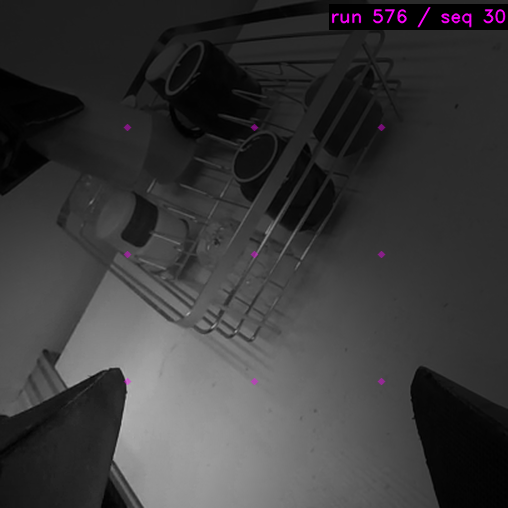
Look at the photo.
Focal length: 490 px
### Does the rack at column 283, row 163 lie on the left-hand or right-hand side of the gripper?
Right

